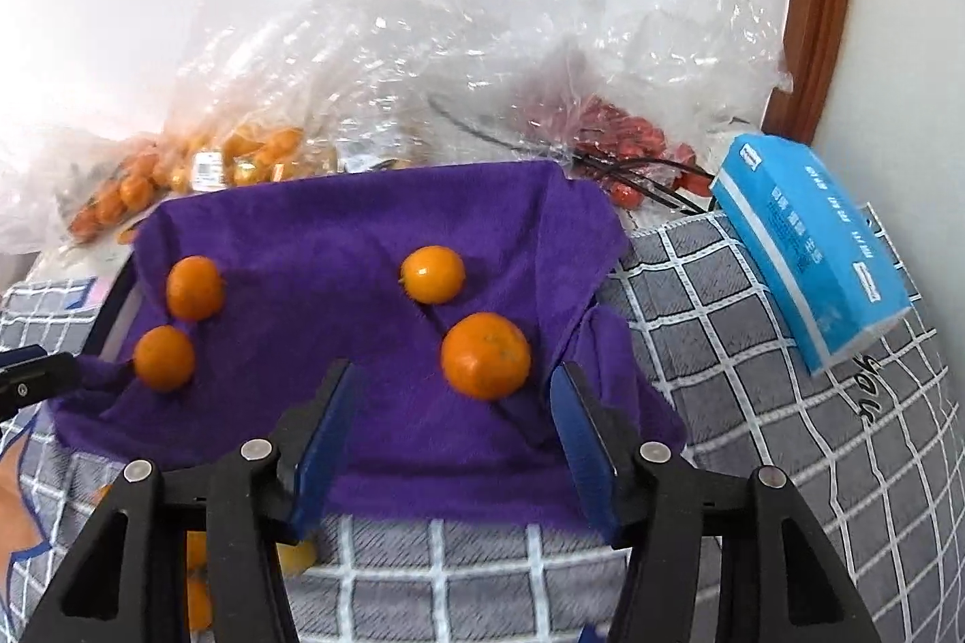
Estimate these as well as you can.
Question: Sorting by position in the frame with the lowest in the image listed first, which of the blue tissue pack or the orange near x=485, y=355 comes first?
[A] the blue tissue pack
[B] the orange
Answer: [B]

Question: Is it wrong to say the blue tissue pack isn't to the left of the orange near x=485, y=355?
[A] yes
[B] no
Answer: [B]

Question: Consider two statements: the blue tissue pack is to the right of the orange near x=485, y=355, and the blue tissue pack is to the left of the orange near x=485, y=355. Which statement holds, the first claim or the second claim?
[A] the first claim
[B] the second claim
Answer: [A]

